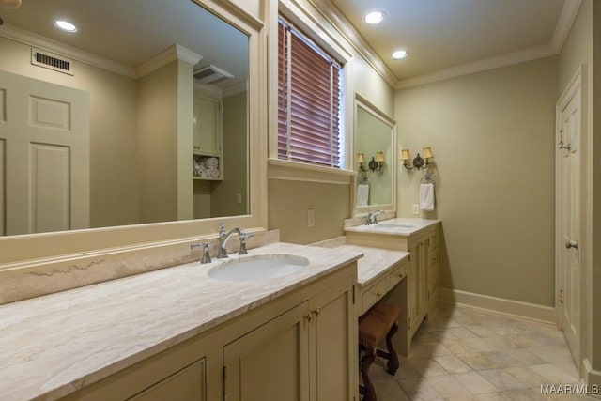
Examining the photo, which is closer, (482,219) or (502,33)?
(502,33)

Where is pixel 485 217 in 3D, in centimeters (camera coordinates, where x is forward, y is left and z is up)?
(306, -200, -18)

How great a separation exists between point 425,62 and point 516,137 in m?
1.22

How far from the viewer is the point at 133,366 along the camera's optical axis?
1.83 feet

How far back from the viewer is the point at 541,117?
279cm

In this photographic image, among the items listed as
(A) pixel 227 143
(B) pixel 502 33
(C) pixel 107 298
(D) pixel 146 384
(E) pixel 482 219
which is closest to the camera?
(D) pixel 146 384

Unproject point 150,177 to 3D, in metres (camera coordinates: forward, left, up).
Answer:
(1.21, 0.64, 0.10)

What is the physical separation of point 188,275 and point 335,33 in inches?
83.8

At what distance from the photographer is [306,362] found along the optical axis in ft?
3.41

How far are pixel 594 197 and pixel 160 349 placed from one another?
8.05 ft

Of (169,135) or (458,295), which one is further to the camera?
(458,295)

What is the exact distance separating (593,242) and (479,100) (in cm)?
189

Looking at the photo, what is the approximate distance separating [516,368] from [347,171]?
190 centimetres

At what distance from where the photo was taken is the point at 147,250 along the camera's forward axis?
1121mm

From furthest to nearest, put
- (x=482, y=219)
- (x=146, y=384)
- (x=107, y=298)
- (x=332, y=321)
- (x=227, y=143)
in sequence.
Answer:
(x=482, y=219) → (x=227, y=143) → (x=332, y=321) → (x=107, y=298) → (x=146, y=384)

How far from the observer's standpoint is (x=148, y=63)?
1.19 m

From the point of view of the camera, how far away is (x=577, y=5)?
2020 mm

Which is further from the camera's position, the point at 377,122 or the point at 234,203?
the point at 377,122

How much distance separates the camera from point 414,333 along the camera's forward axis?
8.07 feet

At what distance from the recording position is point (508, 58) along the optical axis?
9.52 feet

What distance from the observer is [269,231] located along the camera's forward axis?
1.69 metres

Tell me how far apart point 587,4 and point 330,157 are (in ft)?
6.36

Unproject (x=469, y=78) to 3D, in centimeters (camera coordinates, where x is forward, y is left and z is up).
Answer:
(314, -187, 135)
